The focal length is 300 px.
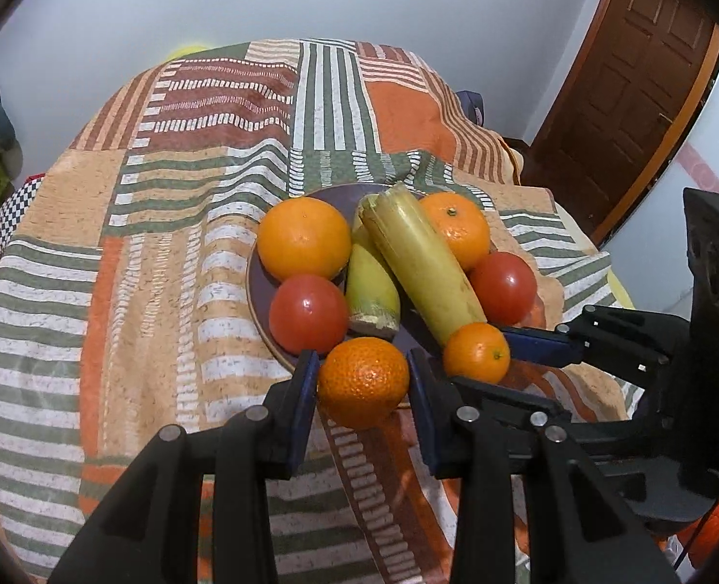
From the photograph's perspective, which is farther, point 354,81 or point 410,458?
point 354,81

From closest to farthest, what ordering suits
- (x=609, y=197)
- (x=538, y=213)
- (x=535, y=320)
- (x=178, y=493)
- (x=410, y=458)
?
1. (x=178, y=493)
2. (x=410, y=458)
3. (x=535, y=320)
4. (x=538, y=213)
5. (x=609, y=197)

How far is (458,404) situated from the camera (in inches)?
3.31

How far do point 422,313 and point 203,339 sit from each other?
135 millimetres

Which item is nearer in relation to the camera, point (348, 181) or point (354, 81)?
point (348, 181)

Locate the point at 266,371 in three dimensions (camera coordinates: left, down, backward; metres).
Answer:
(0.055, 0.048, -0.167)

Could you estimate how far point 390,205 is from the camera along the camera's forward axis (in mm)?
167

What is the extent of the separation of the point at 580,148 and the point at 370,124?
193.8 cm

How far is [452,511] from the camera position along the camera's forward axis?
0.132 m

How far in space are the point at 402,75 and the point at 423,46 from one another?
97.3 centimetres

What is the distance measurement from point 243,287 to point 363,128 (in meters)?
0.255

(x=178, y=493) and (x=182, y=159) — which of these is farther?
(x=182, y=159)

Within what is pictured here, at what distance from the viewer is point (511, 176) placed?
1.436ft

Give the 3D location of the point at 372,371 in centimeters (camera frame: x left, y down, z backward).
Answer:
(-0.5, 2.8, -10.2)

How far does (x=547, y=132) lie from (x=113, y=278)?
2.331 meters

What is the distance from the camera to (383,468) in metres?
0.145

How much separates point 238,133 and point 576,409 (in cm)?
39.9

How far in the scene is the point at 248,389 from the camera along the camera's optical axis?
0.151 meters

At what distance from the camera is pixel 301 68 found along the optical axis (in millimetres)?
350

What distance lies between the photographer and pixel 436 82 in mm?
442

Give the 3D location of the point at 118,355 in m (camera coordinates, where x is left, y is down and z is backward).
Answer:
(0.161, 0.044, -0.148)

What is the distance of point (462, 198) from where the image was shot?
0.206m

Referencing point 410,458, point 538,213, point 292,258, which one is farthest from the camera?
point 538,213
